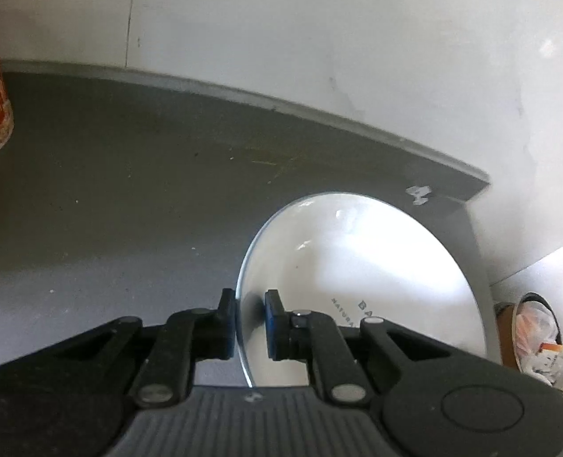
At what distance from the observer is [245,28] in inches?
8.00

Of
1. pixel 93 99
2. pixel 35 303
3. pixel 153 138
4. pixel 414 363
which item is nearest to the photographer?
pixel 414 363

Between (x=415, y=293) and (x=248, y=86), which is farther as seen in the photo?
(x=248, y=86)

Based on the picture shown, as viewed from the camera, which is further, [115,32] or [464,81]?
[464,81]

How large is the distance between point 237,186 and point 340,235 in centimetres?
10.1

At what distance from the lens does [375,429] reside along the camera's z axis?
5.0 cm

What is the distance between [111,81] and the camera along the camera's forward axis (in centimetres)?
21.3

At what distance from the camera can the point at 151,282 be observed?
0.206 metres

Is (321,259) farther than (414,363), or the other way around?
(321,259)

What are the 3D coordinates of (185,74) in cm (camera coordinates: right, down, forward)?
(-7.5, -12.3, 23.2)

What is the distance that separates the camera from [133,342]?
7.9 cm

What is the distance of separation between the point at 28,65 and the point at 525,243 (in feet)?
2.867

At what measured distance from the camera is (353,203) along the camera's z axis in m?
0.209

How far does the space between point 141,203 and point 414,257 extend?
20.1 centimetres

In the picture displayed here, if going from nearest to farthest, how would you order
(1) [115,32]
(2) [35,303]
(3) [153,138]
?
(2) [35,303] → (1) [115,32] → (3) [153,138]

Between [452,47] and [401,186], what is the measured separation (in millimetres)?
167

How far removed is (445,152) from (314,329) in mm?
313

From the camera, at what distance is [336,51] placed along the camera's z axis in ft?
0.731

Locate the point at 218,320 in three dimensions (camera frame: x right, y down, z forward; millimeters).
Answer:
(-20, 31, 104)

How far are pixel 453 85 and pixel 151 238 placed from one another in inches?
11.18

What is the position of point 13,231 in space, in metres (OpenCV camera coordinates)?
(-0.190, 0.004, 0.178)

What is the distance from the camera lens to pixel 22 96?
20.0 centimetres

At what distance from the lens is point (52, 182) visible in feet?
0.675
